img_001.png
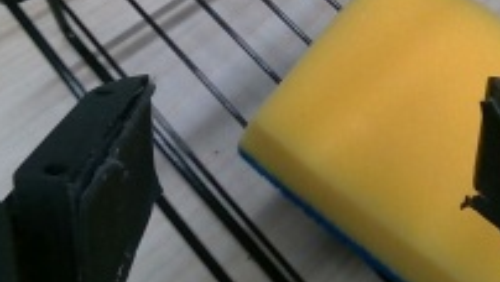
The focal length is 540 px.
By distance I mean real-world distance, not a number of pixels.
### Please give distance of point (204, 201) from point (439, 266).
Approximately 3.4 inches

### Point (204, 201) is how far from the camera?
Approximately 7.4 inches

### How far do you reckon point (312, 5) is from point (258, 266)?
Approximately 4.2 inches

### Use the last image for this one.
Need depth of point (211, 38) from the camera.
Approximately 8.3 inches

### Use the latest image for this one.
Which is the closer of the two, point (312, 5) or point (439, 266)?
Point (439, 266)

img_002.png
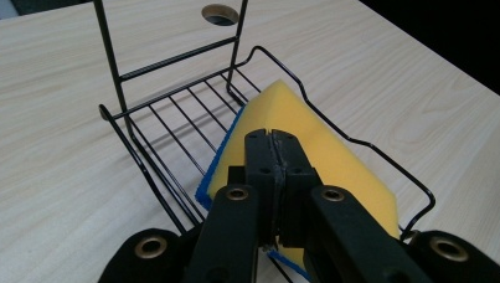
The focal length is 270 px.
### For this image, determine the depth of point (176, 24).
Approximately 12.6 inches

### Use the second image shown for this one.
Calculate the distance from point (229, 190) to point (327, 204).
Approximately 1.0 inches

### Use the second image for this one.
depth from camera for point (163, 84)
Approximately 10.4 inches

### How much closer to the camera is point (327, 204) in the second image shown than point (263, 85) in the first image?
5.4 inches

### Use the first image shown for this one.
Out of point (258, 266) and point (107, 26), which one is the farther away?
Point (107, 26)

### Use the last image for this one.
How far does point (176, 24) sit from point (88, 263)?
Approximately 10.5 inches

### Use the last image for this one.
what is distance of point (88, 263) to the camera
Approximately 6.7 inches

